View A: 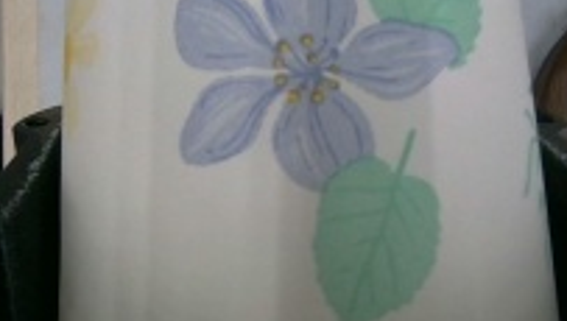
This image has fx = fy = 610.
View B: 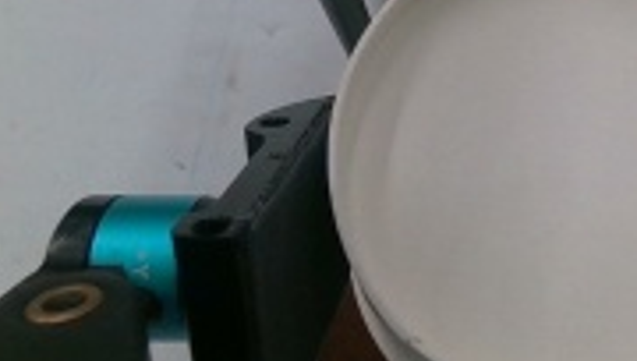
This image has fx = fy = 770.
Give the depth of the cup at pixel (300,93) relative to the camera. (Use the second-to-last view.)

5.4 centimeters.

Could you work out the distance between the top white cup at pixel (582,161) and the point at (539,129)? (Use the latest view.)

0.5 centimeters.

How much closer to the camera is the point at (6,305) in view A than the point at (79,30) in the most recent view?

18.5 centimeters.

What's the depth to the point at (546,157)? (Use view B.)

7.4 centimeters.

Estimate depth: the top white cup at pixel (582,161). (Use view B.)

7.3 centimeters.

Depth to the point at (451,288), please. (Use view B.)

7.4 centimeters.

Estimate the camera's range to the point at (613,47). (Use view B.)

7.3 centimeters.

